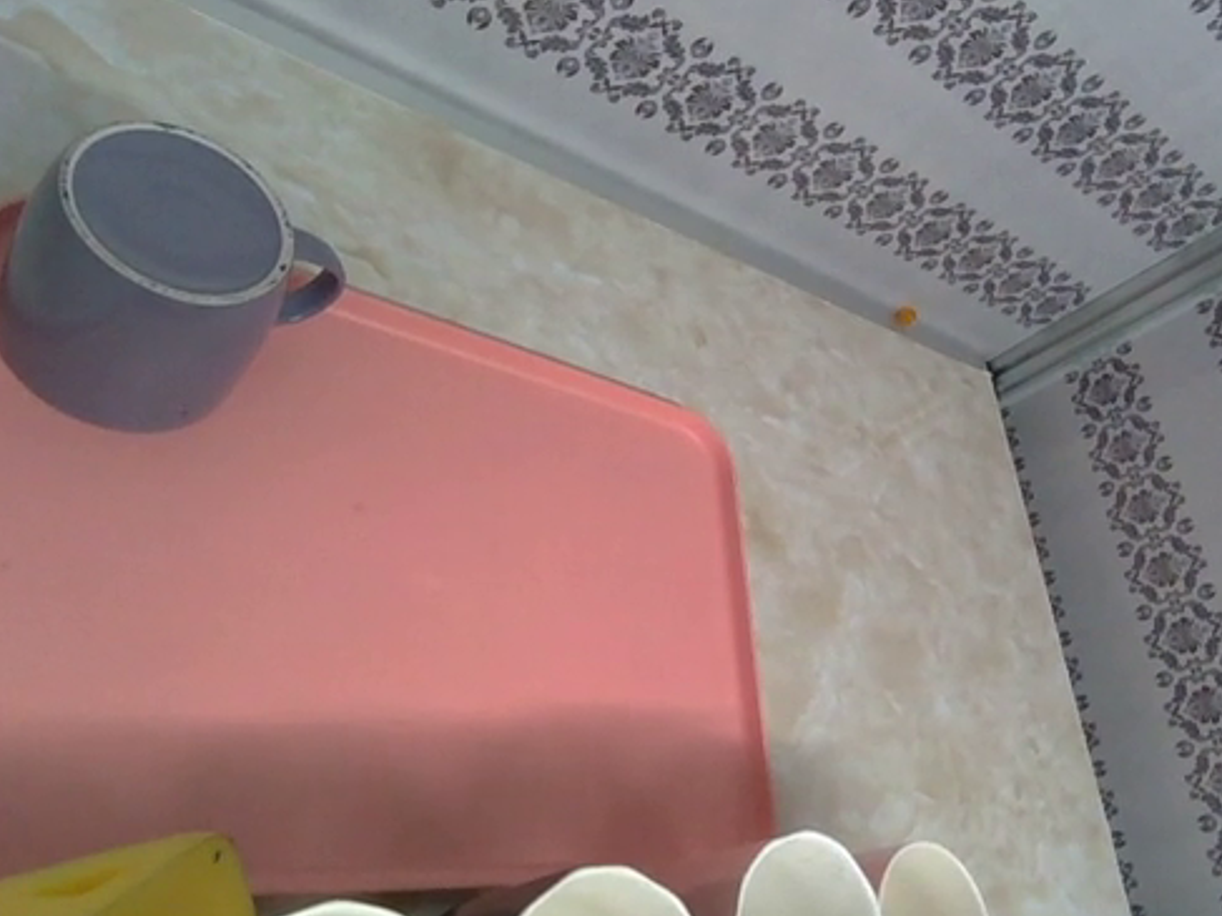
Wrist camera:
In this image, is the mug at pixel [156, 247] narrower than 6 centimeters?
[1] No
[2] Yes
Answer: 1
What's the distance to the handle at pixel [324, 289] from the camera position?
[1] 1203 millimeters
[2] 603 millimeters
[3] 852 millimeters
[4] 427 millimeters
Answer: 4
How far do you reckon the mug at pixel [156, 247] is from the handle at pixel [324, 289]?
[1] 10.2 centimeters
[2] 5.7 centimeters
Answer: 1
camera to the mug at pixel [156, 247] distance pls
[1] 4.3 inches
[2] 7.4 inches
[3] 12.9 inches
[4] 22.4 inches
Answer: 3
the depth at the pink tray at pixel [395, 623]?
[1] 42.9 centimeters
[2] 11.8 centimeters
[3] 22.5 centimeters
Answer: 1
